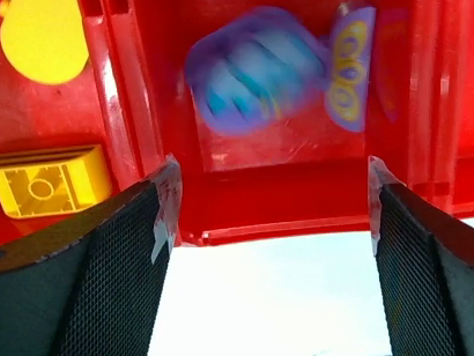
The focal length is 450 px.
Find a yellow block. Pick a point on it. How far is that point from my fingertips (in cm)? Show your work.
Where the fingertips would meet: pixel (272, 174), depth: about 14.9 cm
Yellow block: pixel (54, 182), depth: about 24.6 cm
Forward = object depth - fingertip depth = 24.6 - 14.9 = 9.7 cm
Right of the fingertips: about -12.3 cm
Down from the fingertips: about 1.6 cm
Total distance = sqrt(forward^2 + right^2 + down^2) = sqrt(9.7^2 + (-12.3)^2 + 1.6^2) = 15.7 cm
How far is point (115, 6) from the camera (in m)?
0.158
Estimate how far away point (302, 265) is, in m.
0.311
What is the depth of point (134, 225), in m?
0.108
